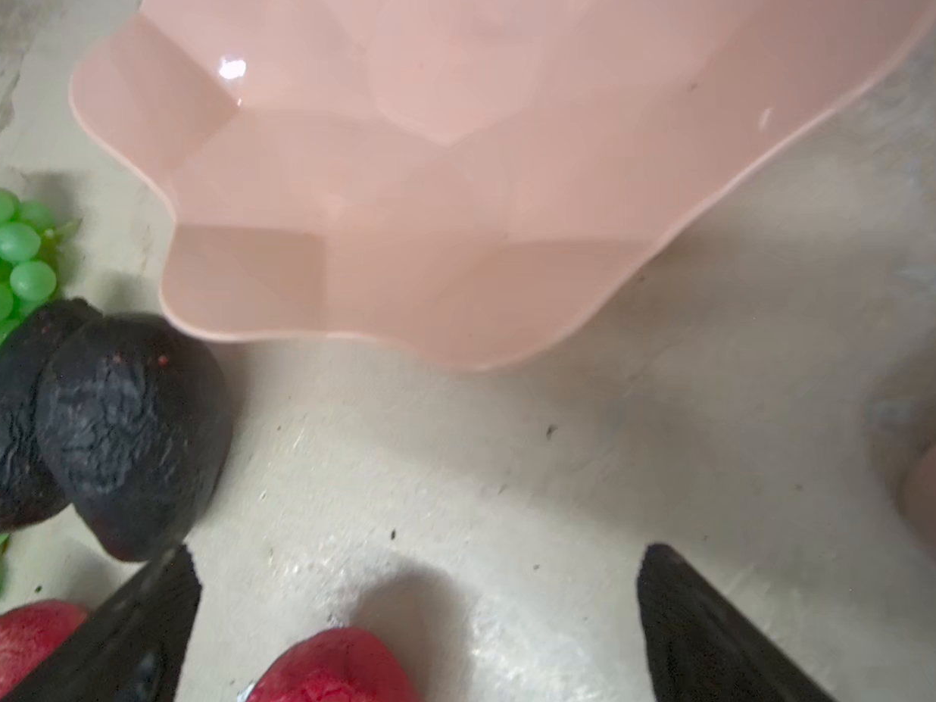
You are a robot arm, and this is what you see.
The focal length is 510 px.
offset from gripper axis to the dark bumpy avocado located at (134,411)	9 centimetres left and 2 centimetres down.
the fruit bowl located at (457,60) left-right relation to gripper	Right.
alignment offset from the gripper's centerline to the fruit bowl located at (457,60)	2 centimetres right and 7 centimetres up.
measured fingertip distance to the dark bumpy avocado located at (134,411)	12 centimetres.
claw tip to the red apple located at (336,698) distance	7 centimetres.
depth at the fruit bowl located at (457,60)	20 centimetres.
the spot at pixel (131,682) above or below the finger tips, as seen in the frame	Below.
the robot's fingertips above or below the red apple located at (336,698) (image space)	Above.
